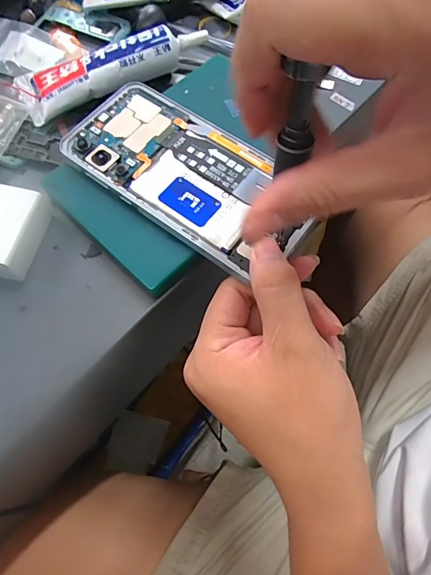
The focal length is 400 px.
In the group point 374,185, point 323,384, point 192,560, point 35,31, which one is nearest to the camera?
point 374,185

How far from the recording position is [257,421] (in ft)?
0.625

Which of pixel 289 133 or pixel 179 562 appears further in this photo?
pixel 179 562

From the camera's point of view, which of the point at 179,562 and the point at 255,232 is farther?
the point at 179,562

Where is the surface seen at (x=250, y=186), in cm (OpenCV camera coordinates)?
(2.1, -6.1, 24.0)

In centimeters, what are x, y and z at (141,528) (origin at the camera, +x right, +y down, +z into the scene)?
(-6.8, 22.2, 36.6)

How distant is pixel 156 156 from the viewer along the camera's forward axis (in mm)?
251

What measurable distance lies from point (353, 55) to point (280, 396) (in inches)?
5.49

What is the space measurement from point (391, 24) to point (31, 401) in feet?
0.733

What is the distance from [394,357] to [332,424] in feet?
1.002

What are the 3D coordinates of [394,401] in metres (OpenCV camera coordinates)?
(0.195, 0.125, 0.434)

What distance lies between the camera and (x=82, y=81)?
27.5 cm

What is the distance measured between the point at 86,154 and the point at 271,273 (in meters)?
0.146

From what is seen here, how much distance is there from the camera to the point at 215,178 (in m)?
0.242

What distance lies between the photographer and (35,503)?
346 mm

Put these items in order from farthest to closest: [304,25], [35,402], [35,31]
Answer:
[35,31], [35,402], [304,25]

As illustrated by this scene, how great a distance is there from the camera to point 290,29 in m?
0.119

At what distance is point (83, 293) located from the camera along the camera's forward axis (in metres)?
0.242

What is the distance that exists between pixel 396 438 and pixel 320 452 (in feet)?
0.801

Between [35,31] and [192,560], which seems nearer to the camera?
[35,31]

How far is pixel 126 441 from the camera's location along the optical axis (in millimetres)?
686

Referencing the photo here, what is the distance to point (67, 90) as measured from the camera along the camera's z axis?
275 millimetres

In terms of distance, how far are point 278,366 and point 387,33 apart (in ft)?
0.445
